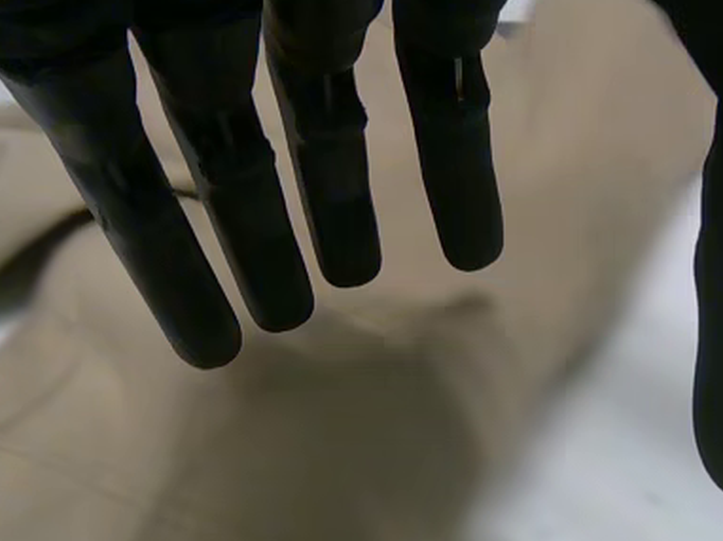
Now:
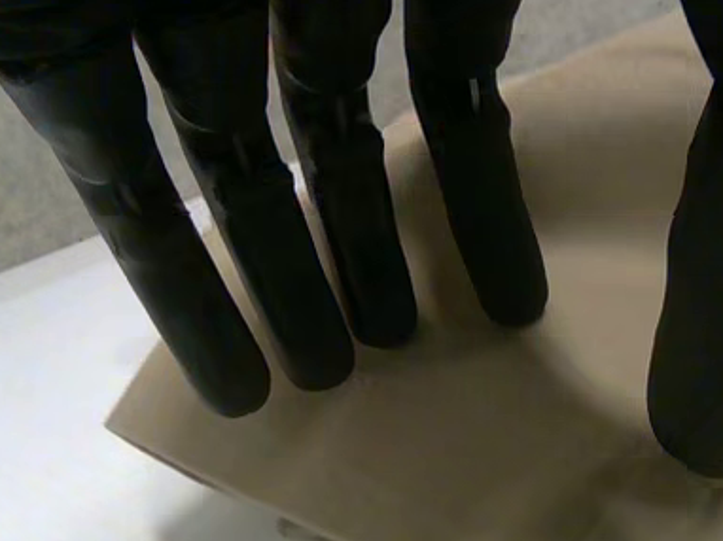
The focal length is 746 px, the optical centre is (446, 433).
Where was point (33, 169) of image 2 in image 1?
out of view
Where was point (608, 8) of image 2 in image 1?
out of view
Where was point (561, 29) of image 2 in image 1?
out of view
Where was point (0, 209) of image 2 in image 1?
out of view
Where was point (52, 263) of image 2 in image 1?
out of view
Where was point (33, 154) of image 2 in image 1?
out of view
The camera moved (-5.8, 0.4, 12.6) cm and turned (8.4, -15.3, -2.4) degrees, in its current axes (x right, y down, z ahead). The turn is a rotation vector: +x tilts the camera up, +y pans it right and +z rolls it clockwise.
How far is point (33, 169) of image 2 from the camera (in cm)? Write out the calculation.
Same point in image 1: out of view, so can't triangulate
Depth by eye ≈ 61.8 cm
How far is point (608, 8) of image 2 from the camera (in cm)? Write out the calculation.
Same point in image 1: out of view, so can't triangulate
Depth by eye ≈ 75.5 cm
